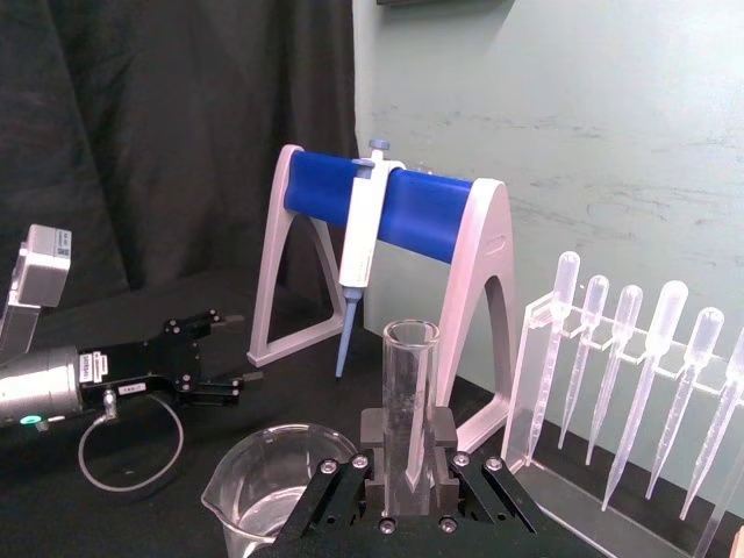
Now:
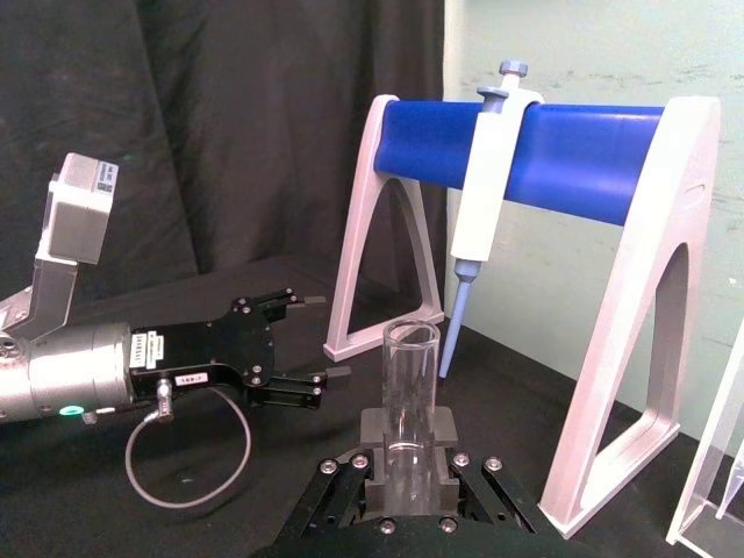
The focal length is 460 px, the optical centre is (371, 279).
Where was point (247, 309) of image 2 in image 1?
[177, 329]
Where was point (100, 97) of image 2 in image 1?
[29, 131]
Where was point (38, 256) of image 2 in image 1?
[11, 303]
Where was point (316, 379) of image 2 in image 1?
[235, 383]
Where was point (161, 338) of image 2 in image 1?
[104, 357]
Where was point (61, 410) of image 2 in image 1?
[21, 420]
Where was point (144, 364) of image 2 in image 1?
[92, 379]
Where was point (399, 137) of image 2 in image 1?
[302, 183]
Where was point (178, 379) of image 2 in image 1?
[121, 389]
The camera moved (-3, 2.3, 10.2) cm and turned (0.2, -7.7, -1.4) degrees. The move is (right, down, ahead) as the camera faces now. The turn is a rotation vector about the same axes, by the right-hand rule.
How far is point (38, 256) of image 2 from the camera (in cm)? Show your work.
Same point in image 1: (11, 303)
Lens distortion: small
Corrected for the turn = (11, 303) rotated by (-0.2, 7.7, 1.4) degrees = (101, 295)
Shift in x = 101 - 38 = 63 px
Pixels from centre = 101 - 371 = -270 px
Depth = (focal length × move right - pixels from centre × move ahead) / shift = (460 × (-3) - (-270) × 10.2) / 63 = (-1380 - (-2754)) / 63 = 1374 / 63 = 21.8 cm
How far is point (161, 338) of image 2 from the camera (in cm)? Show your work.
Same point in image 1: (104, 357)
Lens distortion: small
Corrected for the turn = (104, 357) rotated by (-0.2, 7.7, 1.4) degrees = (179, 348)
Shift in x = 179 - 161 = 18 px
Pixels from centre = 179 - 371 = -192 px
Depth = (focal length × move right - pixels from centre × move ahead) / shift = (460 × (-3) - (-192) × 10.2) / 18 = (-1380 - (-1958.4)) / 18 = 578.4 / 18 = 32.1 cm
